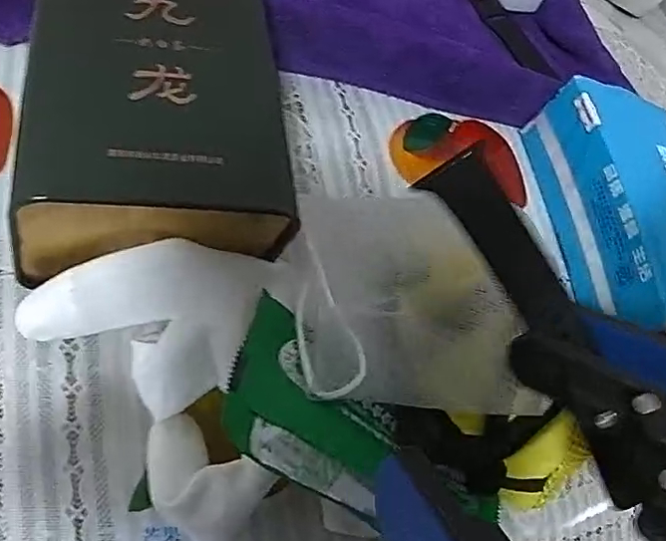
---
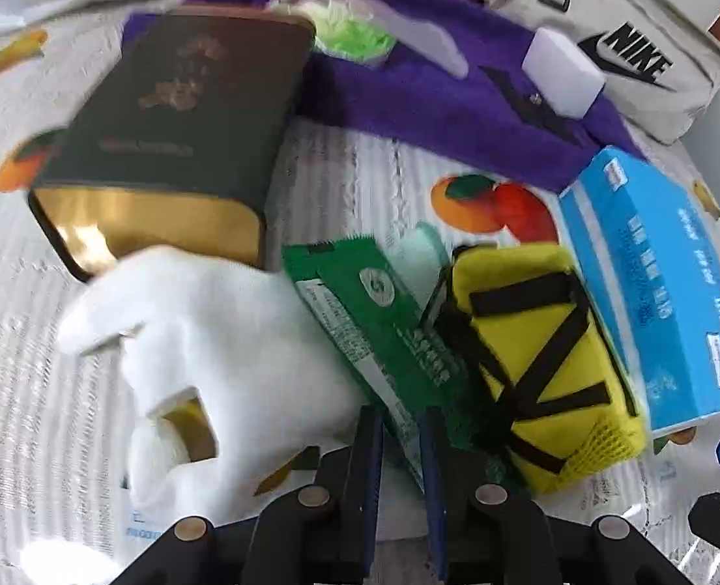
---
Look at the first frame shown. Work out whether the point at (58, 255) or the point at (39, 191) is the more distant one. The point at (58, 255)
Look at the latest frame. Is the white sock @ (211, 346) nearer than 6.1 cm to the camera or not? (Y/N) N
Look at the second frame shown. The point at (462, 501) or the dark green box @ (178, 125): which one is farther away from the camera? The dark green box @ (178, 125)
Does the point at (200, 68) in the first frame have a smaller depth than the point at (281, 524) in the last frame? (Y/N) N
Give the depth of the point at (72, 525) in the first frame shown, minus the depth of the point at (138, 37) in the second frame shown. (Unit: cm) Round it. 4 cm
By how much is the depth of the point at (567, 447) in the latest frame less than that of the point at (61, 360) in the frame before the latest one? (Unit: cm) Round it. 6 cm
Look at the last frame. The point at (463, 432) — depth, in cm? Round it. 13 cm
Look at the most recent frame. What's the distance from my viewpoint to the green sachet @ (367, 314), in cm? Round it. 14 cm
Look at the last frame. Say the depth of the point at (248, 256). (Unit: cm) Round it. 12 cm
